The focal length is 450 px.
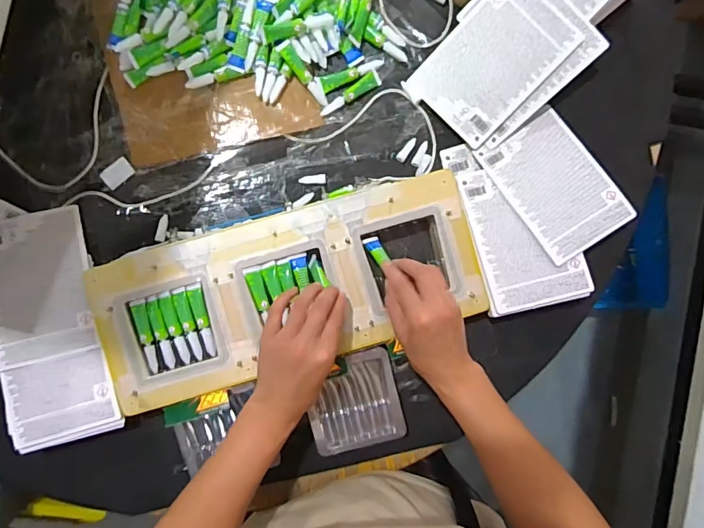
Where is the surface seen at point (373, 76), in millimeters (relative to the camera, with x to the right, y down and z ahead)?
(24, -222, 548)

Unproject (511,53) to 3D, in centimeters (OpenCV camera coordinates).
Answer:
(18.2, -24.1, 53.5)

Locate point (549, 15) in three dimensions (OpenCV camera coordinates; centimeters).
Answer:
(22.3, -28.0, 53.2)

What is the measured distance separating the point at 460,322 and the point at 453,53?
1.040 feet

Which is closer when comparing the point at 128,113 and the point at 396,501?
the point at 396,501

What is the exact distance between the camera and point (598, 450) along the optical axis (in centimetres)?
135.0

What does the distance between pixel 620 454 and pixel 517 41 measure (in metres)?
1.275

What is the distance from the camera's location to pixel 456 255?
52.1cm

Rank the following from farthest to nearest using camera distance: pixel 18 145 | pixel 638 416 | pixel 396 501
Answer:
1. pixel 638 416
2. pixel 18 145
3. pixel 396 501

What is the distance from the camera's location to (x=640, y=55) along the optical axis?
0.585m

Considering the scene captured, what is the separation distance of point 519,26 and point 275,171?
326mm

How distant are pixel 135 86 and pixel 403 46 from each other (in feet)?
1.039

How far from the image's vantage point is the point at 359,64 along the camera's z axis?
0.547 meters

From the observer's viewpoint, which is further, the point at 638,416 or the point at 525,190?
the point at 638,416

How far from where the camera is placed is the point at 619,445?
1.337m

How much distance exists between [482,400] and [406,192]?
23.7 cm

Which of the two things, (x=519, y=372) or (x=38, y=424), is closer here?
(x=38, y=424)

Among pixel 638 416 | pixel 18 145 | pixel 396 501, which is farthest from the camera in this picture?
pixel 638 416

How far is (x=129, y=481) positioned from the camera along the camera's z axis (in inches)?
21.59

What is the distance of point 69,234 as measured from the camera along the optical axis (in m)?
0.512

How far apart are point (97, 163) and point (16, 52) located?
158 mm

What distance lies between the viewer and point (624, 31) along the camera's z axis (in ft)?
1.932

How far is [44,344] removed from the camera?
1.598 ft
